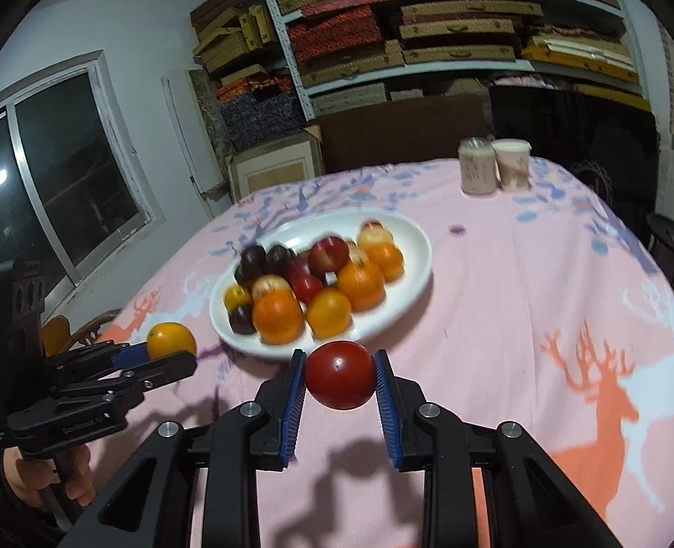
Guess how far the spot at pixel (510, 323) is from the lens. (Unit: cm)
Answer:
About 20.4 cm.
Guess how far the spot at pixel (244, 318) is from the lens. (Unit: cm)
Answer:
About 26.4 cm.
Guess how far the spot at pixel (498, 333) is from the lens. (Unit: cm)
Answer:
About 20.2 cm.
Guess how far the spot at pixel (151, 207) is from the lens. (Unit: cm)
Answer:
About 125.4 cm.
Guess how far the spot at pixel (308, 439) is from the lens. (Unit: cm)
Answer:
About 17.9 cm.
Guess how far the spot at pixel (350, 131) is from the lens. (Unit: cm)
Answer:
About 127.4 cm.
